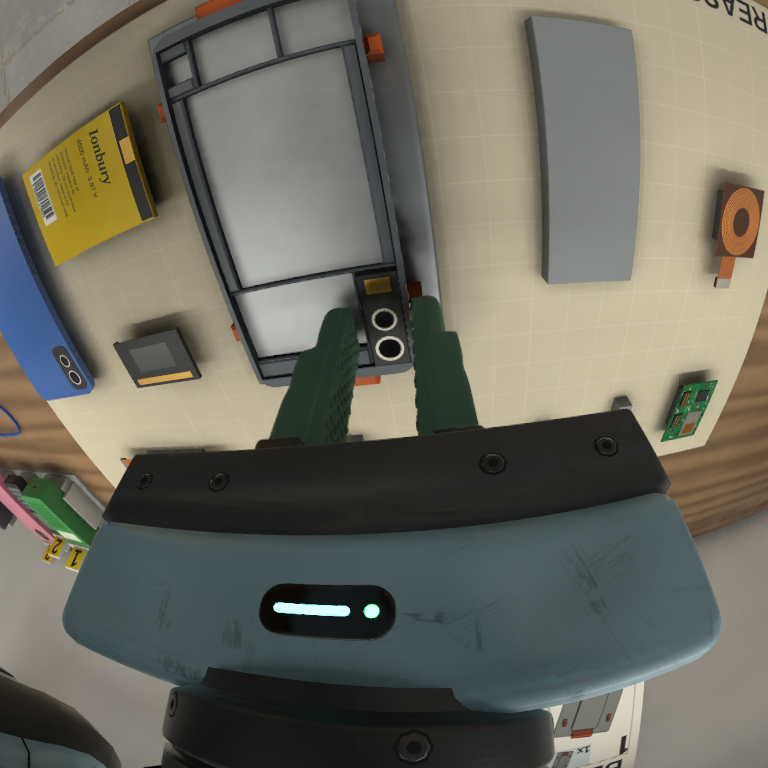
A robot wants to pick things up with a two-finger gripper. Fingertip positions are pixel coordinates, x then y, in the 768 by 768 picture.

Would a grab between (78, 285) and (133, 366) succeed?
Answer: No

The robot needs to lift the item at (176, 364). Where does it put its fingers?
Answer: [[141, 311], [181, 387]]

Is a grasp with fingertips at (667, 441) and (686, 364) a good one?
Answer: Yes

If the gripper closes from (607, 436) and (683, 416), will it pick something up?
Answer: No

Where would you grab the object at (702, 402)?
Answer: [[661, 378], [705, 420]]

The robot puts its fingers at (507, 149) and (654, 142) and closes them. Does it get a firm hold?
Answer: Yes

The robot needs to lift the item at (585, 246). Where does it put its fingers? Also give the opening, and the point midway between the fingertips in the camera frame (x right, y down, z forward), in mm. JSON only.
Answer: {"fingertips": [[514, 152], [650, 159]], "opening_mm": 69, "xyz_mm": [88, -99, 124]}

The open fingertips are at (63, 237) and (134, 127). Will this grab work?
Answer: No

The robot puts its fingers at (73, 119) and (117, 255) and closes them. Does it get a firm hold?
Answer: Yes

